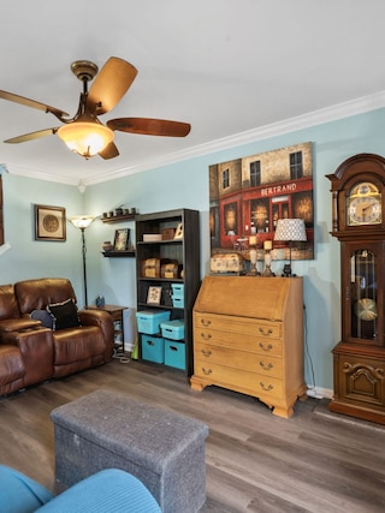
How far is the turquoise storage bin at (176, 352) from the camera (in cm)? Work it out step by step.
Edges: (174, 340), (174, 368)
Actual size ≈ 31.4 cm
Size in the image = 368 − 340 = 28 px
Focal length ≈ 330 px
Distance from the camera = focal length × actual size / size in the image = 330 × 31.4 / 28 = 370.1 cm
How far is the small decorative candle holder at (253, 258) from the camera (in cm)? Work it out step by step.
Edges: (253, 235), (253, 275)
Actual size ≈ 39.1 cm
Size in the image = 275 − 235 = 40 px
Distance from the camera = focal length × actual size / size in the image = 330 × 39.1 / 40 = 322.6 cm
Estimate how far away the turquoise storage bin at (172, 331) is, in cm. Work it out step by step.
Edges: (160, 329), (184, 329)
Actual size ≈ 27.1 cm
Size in the image = 184 − 160 = 24 px
Distance from the camera = focal length × actual size / size in the image = 330 × 27.1 / 24 = 372.6 cm
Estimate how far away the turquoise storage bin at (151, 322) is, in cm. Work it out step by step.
Edges: (136, 319), (170, 319)
Actual size ≈ 39.9 cm
Size in the image = 170 − 136 = 34 px
Distance from the camera = focal length × actual size / size in the image = 330 × 39.9 / 34 = 387.3 cm
